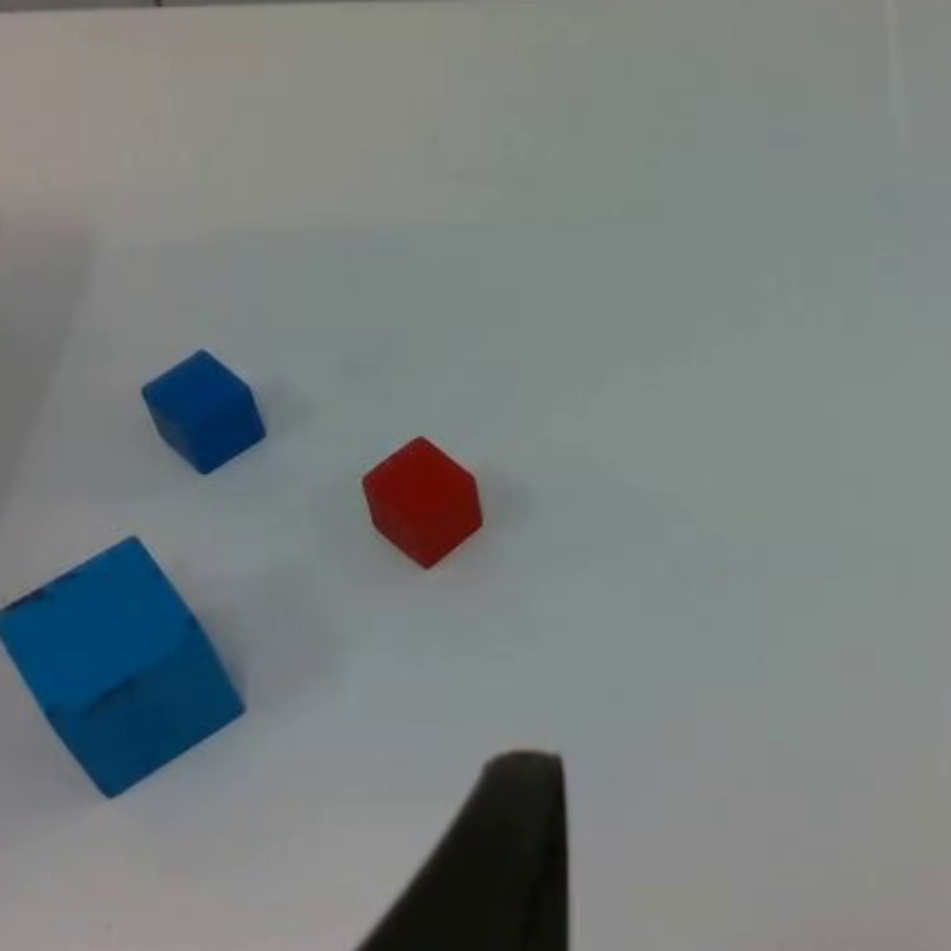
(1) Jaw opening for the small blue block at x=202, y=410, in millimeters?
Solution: 39 millimeters.
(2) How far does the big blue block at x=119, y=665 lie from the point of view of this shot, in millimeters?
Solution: 406 millimeters.
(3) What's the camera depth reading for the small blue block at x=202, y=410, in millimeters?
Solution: 499 millimeters.
